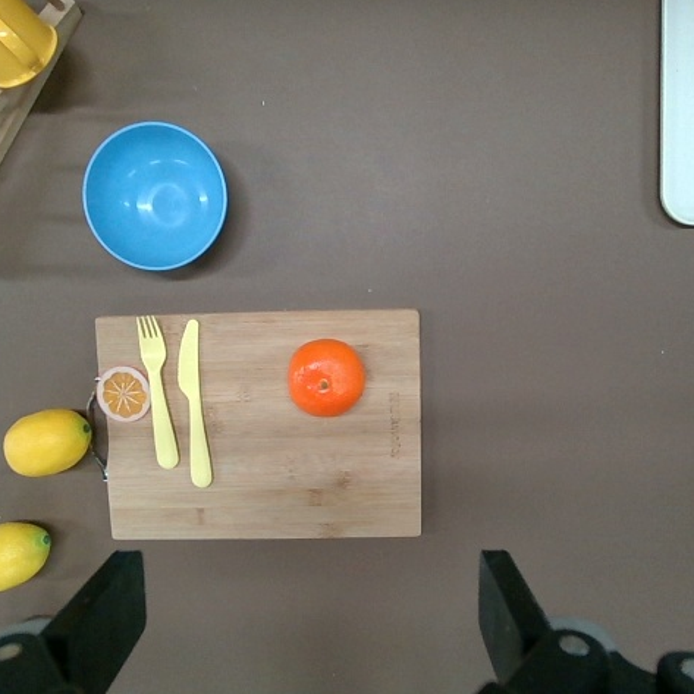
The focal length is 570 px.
<question>the wooden cutting board, width
Round it. Say it as you would aloud.</question>
<answer>Thirty-three centimetres</answer>
<question>The orange located at (x=326, y=370) width? Round it. Say it as you would aloud.</question>
<answer>Seven centimetres</answer>
<question>Please give distance of the orange located at (x=326, y=370) from the yellow knife located at (x=190, y=371). Round it. Say it as you would aloud.</question>
<answer>Fifteen centimetres</answer>
